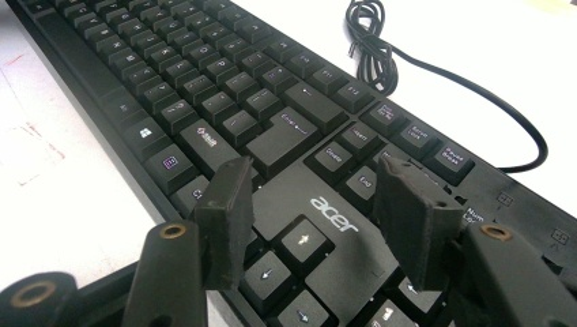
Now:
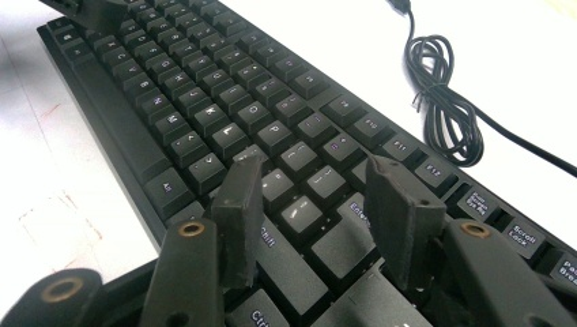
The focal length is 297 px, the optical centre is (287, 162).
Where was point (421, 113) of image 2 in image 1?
[354, 59]
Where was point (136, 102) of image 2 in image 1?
[97, 46]
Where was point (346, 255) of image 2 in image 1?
[273, 149]
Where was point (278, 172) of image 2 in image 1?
[221, 94]
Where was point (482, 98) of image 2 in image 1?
[409, 50]
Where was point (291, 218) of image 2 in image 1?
[230, 125]
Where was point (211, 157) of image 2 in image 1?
[163, 85]
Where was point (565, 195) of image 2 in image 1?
[467, 118]
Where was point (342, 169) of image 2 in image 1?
[277, 92]
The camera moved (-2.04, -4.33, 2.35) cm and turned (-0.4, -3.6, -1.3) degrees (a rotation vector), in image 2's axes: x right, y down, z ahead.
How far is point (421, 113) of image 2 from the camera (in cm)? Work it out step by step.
Match in image 1: (354, 59)
Lens distortion: small
Corrected for the turn = (354, 59) rotated by (0.4, 3.6, 1.3) degrees = (377, 57)
Parallax in y = 57 - 113 = -56 px
Pixels from centre = 57 - 162 = -105 px
Depth = (focal length × move down - pixels from centre × move ahead) / parallax = (297 × (-4.33) - (-105) × 2.35) / (-56) = (-1286.01 - (-246.75)) / (-56) = -1039.26 / (-56) = 18.6 cm
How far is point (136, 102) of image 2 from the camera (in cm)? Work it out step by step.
Match in image 1: (97, 46)
Lens distortion: small
Corrected for the turn = (97, 46) rotated by (0.4, 3.6, 1.3) degrees = (124, 44)
Parallax in y = 44 - 102 = -58 px
Pixels from centre = 44 - 162 = -118 px
Depth = (focal length × move down - pixels from centre × move ahead) / parallax = (297 × (-4.33) - (-118) × 2.35) / (-58) = (-1286.01 - (-277.3)) / (-58) = -1008.71 / (-58) = 17.4 cm
